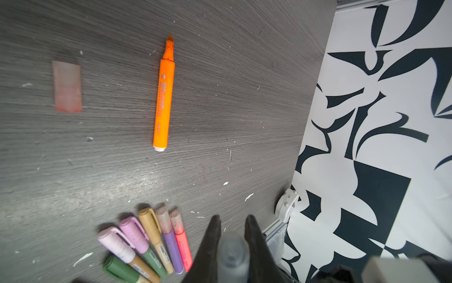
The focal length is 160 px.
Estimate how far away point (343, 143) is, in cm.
55.3
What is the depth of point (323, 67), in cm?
59.1
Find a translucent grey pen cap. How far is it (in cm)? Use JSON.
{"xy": [232, 247], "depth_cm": 6.8}
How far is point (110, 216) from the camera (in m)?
0.182
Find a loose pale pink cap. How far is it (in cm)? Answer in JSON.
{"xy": [67, 85], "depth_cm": 12.2}
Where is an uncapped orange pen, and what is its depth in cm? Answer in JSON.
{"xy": [163, 98], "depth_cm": 17.8}
